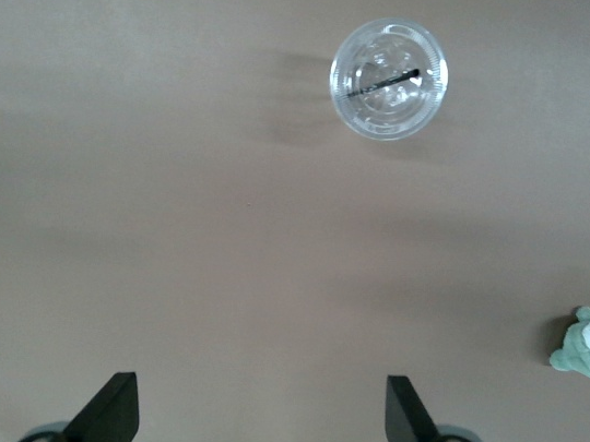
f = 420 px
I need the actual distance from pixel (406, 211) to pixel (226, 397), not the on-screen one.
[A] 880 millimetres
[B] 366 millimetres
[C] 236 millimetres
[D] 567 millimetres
B
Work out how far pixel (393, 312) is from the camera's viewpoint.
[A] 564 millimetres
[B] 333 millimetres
A
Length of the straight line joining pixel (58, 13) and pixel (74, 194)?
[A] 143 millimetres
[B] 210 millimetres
B
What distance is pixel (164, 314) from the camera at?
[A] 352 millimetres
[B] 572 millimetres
B
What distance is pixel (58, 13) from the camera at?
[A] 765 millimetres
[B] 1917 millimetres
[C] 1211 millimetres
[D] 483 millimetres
D
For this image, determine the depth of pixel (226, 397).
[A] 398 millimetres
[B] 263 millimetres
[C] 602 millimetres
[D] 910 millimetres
C
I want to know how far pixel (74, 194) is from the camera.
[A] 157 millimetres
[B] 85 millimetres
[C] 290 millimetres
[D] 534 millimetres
D
